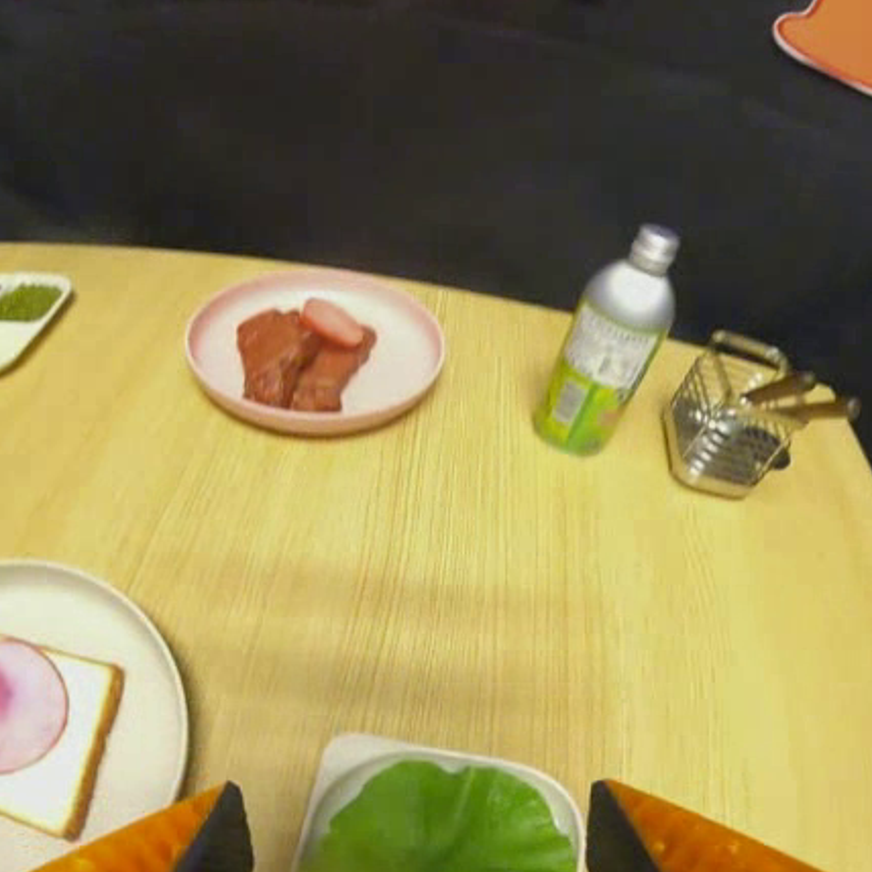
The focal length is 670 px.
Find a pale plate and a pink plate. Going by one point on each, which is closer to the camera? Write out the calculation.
Pale plate: pixel (29, 597), depth ≈ 33.0 cm
Pink plate: pixel (392, 384), depth ≈ 50.9 cm
Comparison: 33.0 < 50.9
Closer: pale plate
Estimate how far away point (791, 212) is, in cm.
54.8
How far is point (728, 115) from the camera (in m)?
0.478
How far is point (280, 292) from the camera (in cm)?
55.7
